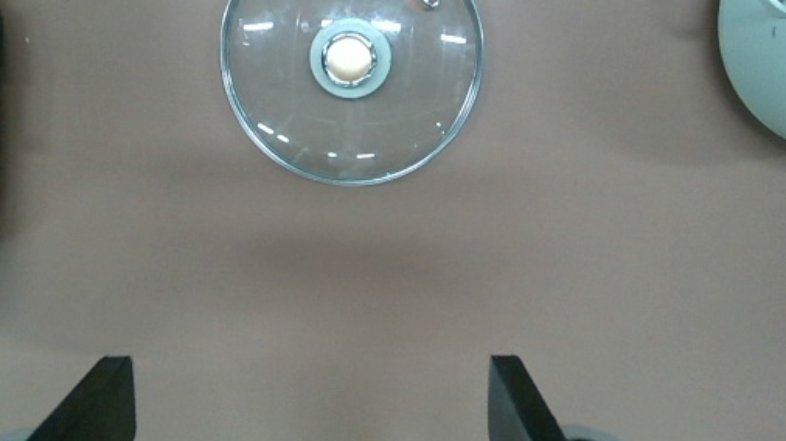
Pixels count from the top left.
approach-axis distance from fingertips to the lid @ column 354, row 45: 35 cm
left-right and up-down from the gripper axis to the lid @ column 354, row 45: Right: 1 cm, up: 11 cm
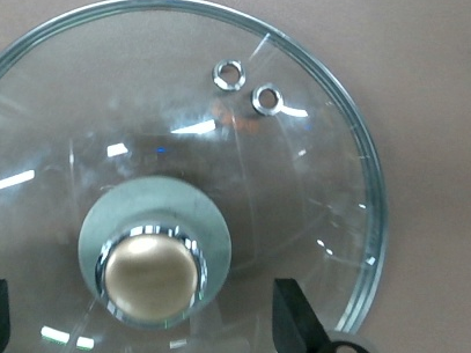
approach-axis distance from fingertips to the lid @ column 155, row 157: 7 cm
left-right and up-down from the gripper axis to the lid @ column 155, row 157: Right: 0 cm, up: 4 cm
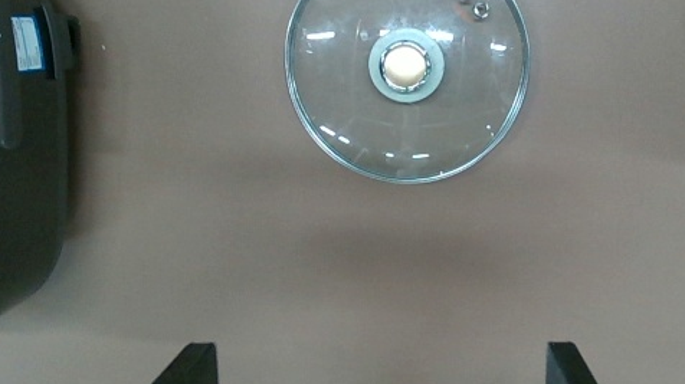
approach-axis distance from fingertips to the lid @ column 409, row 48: 35 cm
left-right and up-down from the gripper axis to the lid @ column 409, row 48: Right: 0 cm, up: 12 cm
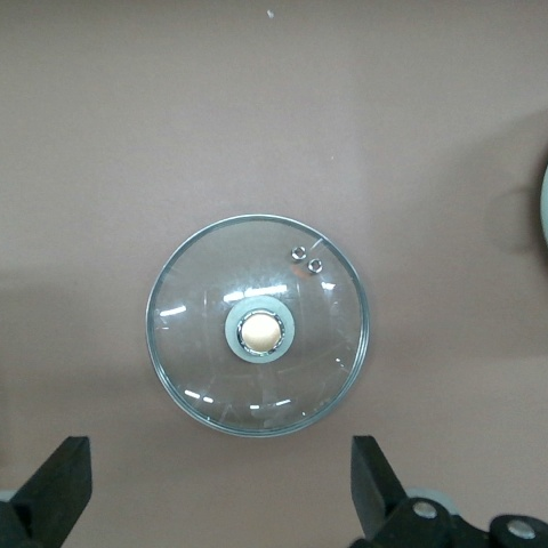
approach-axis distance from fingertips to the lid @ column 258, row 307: 29 cm
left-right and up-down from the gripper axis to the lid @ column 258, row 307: Right: 2 cm, up: 1 cm
